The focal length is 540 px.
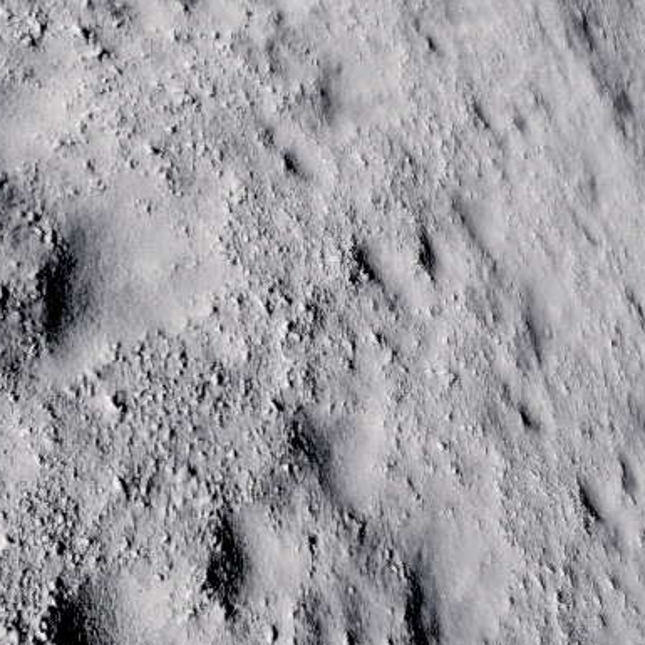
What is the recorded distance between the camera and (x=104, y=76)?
4.91 metres

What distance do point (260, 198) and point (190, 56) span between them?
173 cm

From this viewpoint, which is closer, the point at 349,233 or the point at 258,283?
the point at 258,283

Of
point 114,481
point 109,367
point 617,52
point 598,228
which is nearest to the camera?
point 114,481

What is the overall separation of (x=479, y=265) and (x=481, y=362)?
1427 millimetres

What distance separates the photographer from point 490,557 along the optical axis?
18.1 feet

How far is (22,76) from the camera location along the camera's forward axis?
450 centimetres

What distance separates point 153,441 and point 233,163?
9.40ft

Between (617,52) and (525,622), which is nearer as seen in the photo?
(525,622)

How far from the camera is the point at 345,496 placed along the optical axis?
486cm

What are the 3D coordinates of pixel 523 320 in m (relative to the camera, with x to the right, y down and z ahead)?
(2.74, -0.04, 7.27)

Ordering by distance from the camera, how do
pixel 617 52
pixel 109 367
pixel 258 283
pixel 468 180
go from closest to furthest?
pixel 109 367 → pixel 258 283 → pixel 468 180 → pixel 617 52

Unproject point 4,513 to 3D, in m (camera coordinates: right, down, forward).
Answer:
(-1.98, 1.18, 3.44)

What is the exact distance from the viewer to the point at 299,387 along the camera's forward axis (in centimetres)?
497

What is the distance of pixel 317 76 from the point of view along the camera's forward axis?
658 cm

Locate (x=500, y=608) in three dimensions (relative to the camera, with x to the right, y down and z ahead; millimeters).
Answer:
(1739, 2779, 5377)

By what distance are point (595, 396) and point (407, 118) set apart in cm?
474

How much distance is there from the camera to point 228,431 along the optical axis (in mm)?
4460

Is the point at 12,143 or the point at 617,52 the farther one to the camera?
the point at 617,52

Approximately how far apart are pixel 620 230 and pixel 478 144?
373cm

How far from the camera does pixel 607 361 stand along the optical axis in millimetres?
8123

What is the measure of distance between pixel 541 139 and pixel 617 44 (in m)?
6.50

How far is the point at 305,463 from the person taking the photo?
4.76 meters
